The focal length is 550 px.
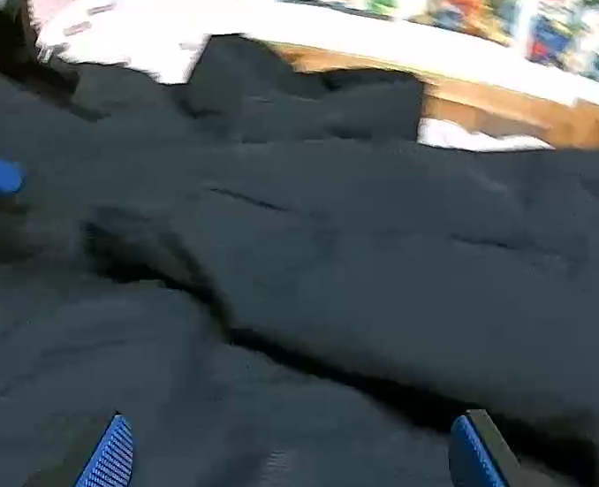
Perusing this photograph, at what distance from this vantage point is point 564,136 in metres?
1.017

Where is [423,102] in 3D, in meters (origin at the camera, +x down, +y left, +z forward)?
(-0.137, -0.121, 0.509)

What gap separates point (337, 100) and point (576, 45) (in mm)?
804

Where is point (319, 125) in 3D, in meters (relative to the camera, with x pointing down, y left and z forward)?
(-0.111, -0.019, 0.501)

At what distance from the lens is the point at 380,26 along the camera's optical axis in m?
1.099

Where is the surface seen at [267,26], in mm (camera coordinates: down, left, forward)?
(-487, 70, 1155)

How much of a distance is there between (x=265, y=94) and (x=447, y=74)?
2.302 ft

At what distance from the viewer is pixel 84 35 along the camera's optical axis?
0.622m

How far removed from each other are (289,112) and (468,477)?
0.453 meters

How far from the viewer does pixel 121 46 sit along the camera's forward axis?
24.89 inches

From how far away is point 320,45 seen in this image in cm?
114.8

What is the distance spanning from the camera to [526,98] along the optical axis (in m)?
1.058

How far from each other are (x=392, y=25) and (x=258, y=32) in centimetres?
30.1

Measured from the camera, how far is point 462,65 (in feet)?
3.580

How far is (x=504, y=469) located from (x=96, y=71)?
0.542 metres

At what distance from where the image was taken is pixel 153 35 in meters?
0.670

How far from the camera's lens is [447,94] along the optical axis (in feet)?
3.517
